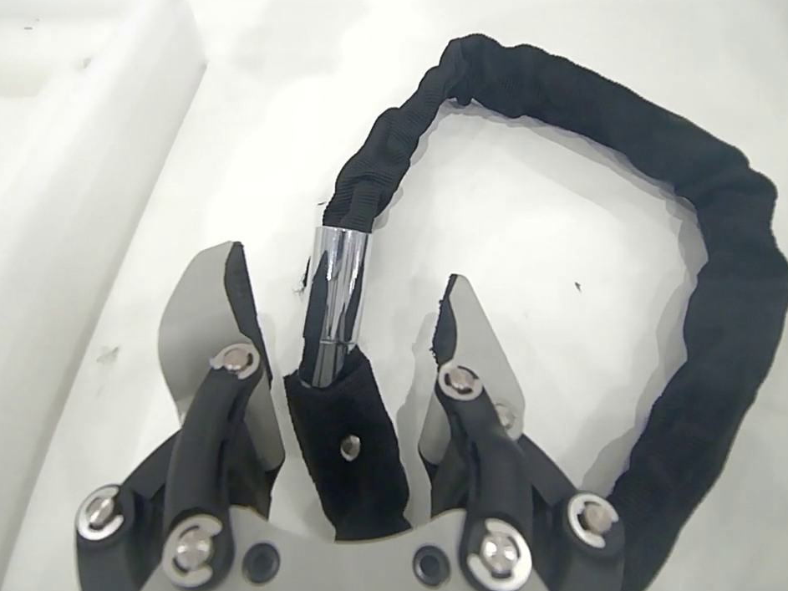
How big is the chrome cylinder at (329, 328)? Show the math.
Physical span ≈ 4.9 cm
Edges: (323, 387), (342, 228)
Span in pixels = √((342 - 323)² + (387 - 228)²) = 160 px
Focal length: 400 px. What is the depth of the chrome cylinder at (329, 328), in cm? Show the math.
Depth = focal length · physical span / span in pixels = 400 · 4.9 / 160 = 12.3 cm
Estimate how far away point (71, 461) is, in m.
0.140
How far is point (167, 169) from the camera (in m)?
0.195
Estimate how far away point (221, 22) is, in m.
0.240
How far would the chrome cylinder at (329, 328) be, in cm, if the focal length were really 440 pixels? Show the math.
Depth = focal length · physical span / span in pixels = 440 · 4.9 / 160 = 13.5 cm
